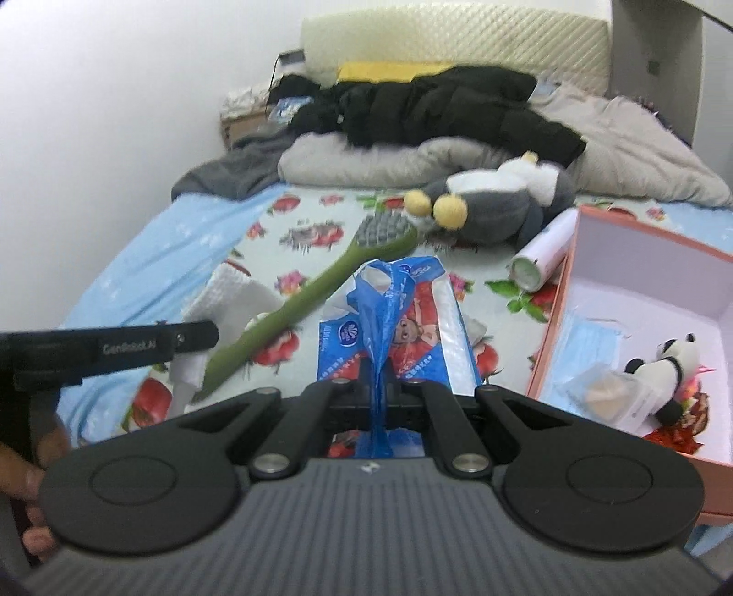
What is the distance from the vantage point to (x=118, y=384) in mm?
381

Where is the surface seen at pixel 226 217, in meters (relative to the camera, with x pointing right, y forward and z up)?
(-0.342, 0.735, 0.155)

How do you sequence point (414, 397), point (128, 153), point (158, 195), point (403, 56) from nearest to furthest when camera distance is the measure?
point (414, 397) → point (128, 153) → point (158, 195) → point (403, 56)

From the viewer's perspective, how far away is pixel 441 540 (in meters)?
0.038

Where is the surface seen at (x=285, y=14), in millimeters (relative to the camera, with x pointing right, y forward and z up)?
(-536, 1564, 1659)

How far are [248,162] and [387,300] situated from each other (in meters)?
0.925

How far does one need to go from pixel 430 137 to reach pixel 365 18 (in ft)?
4.584

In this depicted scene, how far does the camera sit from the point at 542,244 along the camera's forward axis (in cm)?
44.6

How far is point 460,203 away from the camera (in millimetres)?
451

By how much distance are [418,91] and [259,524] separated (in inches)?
35.30

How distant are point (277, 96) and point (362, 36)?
594 mm

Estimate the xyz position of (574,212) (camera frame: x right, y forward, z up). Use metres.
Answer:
(0.346, 0.501, 0.123)

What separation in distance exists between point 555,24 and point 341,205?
68.37 inches

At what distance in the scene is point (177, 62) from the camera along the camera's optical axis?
1239mm

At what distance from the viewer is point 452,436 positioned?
66 millimetres

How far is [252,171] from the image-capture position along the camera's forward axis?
0.858 metres

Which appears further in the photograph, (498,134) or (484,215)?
(498,134)

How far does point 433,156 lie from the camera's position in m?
0.678

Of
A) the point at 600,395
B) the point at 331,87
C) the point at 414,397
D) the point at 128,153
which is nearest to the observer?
the point at 414,397

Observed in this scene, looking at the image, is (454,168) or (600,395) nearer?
(600,395)

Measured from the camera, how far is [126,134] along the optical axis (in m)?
1.120

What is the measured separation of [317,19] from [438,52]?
74.5cm

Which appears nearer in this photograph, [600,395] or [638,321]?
[600,395]
